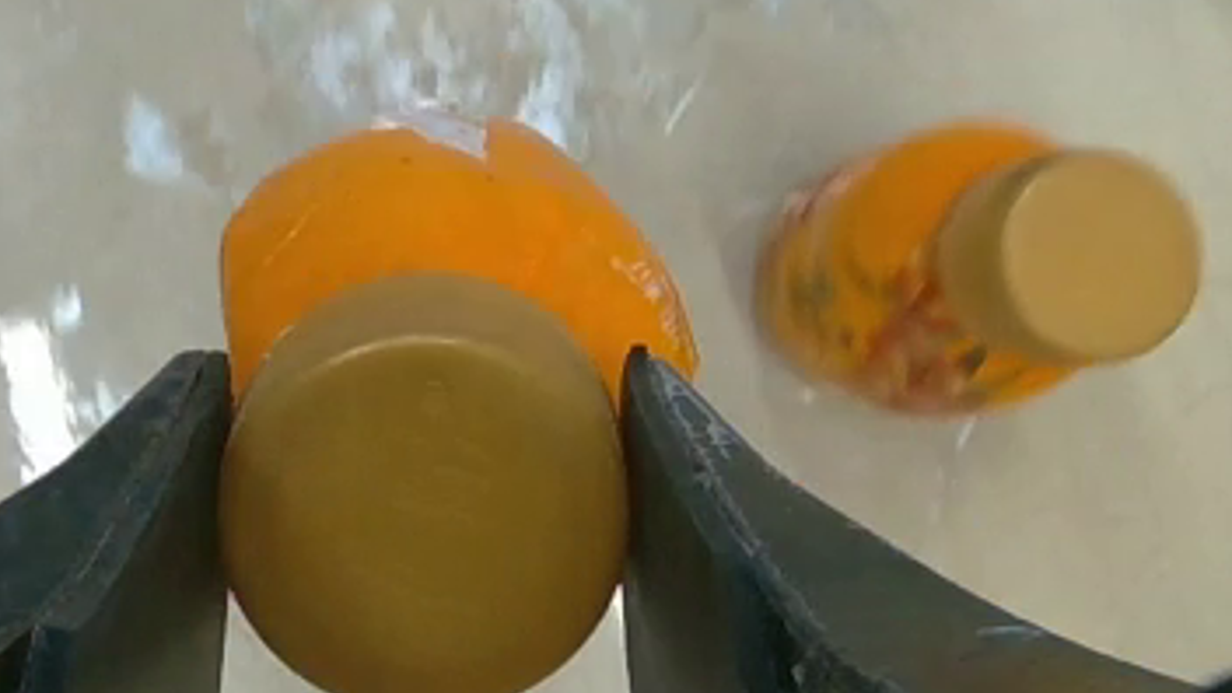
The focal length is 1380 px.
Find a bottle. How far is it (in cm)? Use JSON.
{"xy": [978, 260], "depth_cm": 25.6}
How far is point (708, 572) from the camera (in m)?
0.096
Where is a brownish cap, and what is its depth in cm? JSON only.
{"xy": [425, 498], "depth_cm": 13.0}
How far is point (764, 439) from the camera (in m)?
0.360
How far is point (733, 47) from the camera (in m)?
0.368
